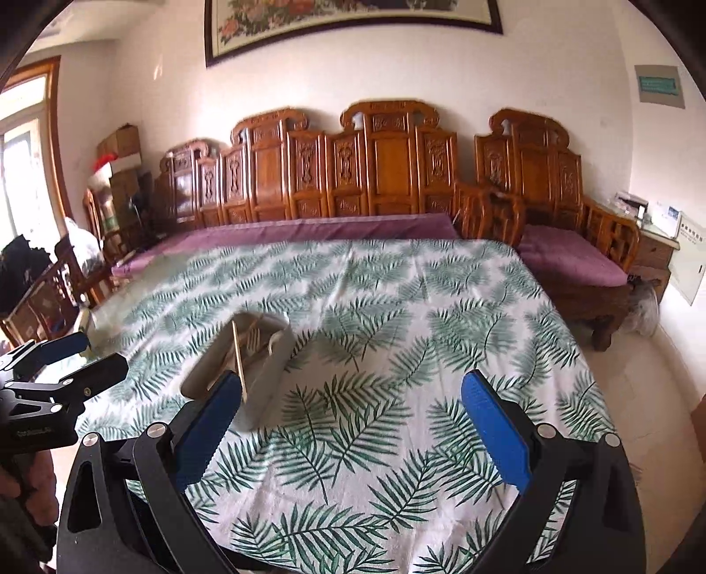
From the lens, the surface at <424, 100> is about 1118 mm away.
Depth-wise, of the surface at <249, 260> and the surface at <434, 238>, the nearer is the surface at <249, 260>.
Seen from the camera, the surface at <521, 161> lies at a depth of 1113 mm.
Along the camera's viewing axis, the surface at <435, 329> is 474 mm out.
The surface at <521, 161> and the surface at <434, 238> sit about 738 mm from each other.
The estimated depth of the surface at <196, 503> from the camera is 225 mm.
From where the picture was taken, the surface at <399, 177> is about 1299 mm away.
